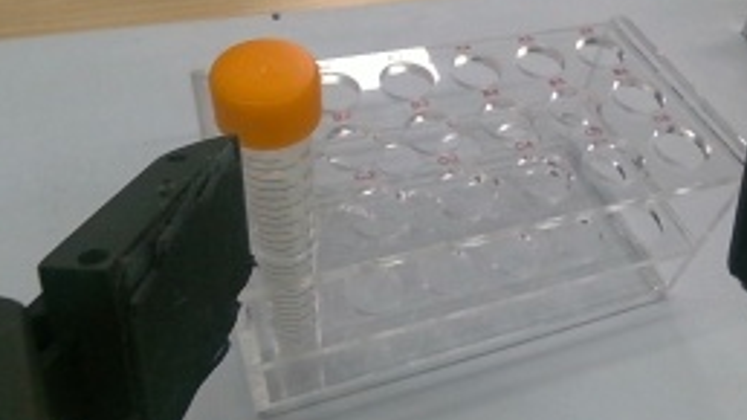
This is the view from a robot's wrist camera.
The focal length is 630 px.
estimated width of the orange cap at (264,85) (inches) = 0.8
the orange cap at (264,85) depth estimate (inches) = 4.5
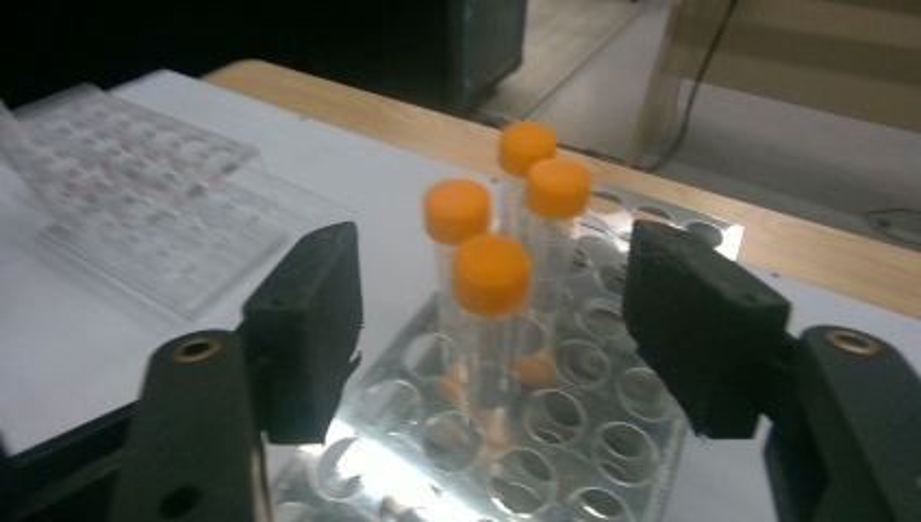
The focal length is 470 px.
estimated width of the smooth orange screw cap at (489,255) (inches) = 0.8
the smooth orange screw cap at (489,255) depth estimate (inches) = 4.9
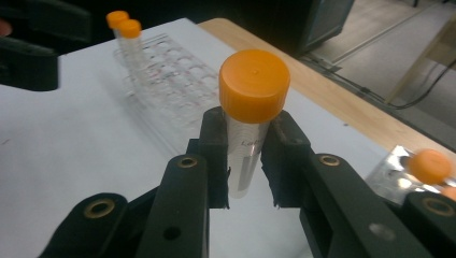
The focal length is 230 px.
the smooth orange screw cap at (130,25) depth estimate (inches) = 9.5
